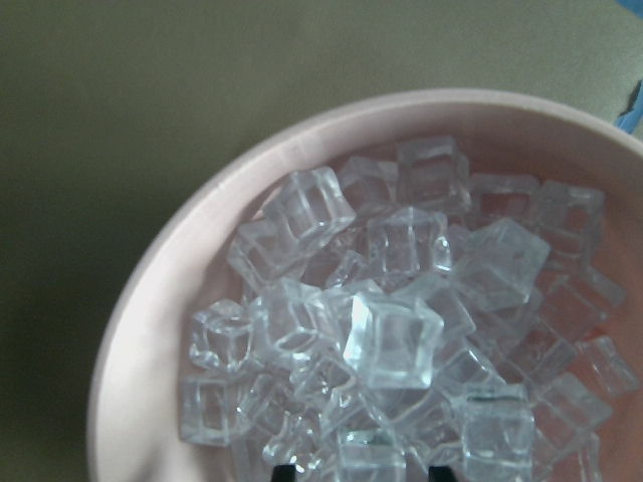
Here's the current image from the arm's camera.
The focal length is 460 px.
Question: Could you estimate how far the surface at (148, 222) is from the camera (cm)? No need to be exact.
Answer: Around 22cm

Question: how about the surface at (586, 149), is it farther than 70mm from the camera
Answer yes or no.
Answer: Yes

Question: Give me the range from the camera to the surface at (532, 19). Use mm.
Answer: Around 215mm

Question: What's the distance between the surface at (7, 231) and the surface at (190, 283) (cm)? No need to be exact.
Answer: Around 11cm

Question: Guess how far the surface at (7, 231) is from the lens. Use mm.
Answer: Around 215mm

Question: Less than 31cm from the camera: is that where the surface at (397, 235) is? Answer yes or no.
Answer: Yes

